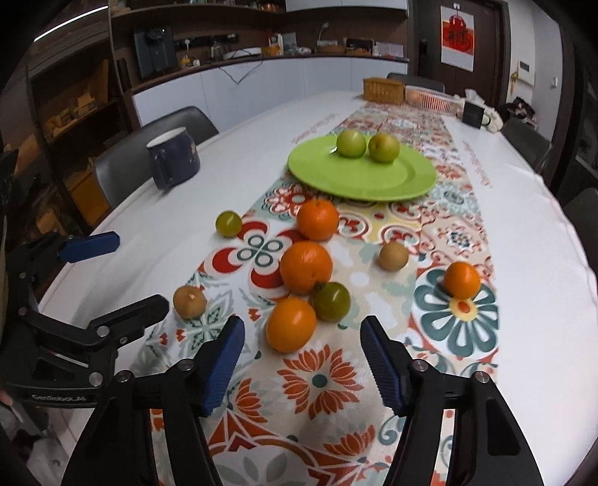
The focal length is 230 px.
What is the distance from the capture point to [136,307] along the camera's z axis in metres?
0.10

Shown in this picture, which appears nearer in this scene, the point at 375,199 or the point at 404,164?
the point at 375,199

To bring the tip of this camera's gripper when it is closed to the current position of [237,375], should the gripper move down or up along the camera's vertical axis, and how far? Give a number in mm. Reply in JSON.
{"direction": "down", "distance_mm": 47}

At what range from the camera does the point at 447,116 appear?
64.2 cm

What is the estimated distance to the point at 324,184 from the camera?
26.1 centimetres

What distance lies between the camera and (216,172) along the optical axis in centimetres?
35.2

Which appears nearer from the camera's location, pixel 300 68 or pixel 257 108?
pixel 257 108

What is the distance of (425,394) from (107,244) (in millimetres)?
223

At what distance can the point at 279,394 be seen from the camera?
0.13 m

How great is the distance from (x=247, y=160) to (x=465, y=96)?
2351mm

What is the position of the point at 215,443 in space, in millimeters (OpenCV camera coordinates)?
(-58, 124, 107)

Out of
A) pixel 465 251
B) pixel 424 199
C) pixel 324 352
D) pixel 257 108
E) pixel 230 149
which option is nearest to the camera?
pixel 324 352

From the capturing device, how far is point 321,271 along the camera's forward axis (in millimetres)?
165

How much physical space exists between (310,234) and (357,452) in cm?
18.0

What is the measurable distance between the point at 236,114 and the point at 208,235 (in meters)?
1.21

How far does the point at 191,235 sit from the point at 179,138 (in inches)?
7.25

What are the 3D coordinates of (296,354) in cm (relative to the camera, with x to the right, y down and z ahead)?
(-0.4, 6.8, 15.2)

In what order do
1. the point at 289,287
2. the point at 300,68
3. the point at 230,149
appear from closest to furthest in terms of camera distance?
the point at 289,287 < the point at 230,149 < the point at 300,68

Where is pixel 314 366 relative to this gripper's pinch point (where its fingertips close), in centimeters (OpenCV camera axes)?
(0.7, 3.8, 1.6)

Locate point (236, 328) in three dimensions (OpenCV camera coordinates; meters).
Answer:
(-0.031, 0.034, 0.102)

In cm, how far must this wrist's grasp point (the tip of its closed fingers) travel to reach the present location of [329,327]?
4.2

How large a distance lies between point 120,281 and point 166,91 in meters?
0.96

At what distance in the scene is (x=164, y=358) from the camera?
0.15 metres

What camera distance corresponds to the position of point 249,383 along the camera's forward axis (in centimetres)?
13.8

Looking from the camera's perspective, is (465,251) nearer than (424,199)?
Yes

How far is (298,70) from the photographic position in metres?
1.42

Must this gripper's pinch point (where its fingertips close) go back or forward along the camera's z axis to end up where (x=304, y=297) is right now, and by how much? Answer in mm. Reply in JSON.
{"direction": "forward", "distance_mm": 53}
